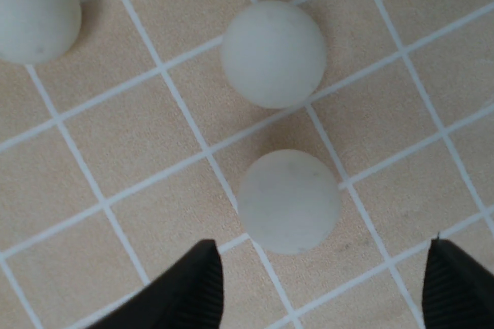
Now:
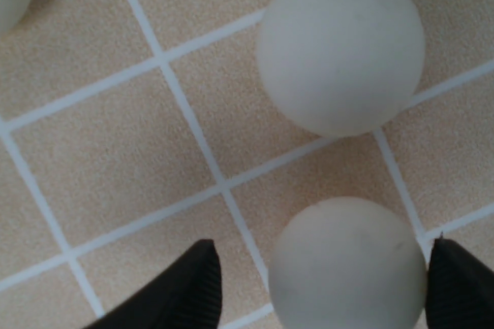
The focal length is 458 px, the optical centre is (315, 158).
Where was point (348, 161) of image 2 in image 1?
[291, 131]
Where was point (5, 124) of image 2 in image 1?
[59, 116]
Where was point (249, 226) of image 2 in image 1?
[226, 178]
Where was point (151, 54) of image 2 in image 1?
[155, 65]
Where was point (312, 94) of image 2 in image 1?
[256, 79]
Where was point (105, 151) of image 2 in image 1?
[127, 131]
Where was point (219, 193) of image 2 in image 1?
[205, 157]
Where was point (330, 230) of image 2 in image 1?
[273, 164]
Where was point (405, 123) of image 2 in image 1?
[328, 103]
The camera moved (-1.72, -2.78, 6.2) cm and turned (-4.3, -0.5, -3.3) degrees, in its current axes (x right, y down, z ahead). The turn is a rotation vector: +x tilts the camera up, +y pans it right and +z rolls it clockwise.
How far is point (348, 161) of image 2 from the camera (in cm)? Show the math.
Match in image 1: (291, 131)
Lens distortion: small
Corrected for the turn = (291, 131) rotated by (4.3, 0.5, 3.3) degrees = (297, 95)
Shift in y = 95 - 161 = -66 px
Pixels from centre = 95 - 158 = -63 px
Depth = (focal length * move down - pixels from centre * move ahead) / shift = (458 * (-2.78) - (-63) * 6.2) / (-66) = (-1273.24 - (-390.6)) / (-66) = -882.64 / (-66) = 13.4 cm
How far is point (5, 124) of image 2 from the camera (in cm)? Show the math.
Match in image 1: (59, 116)
Lens distortion: small
Corrected for the turn = (59, 116) rotated by (4.3, 0.5, 3.3) degrees = (65, 67)
Shift in x = 65 - 5 = 60 px
Pixels from centre = 65 - 315 = -250 px
Depth = (focal length * move right - pixels from centre * move ahead) / shift = (458 * (-1.72) - (-250) * 6.2) / 60 = (-787.76 - (-1550)) / 60 = 762.24 / 60 = 12.7 cm
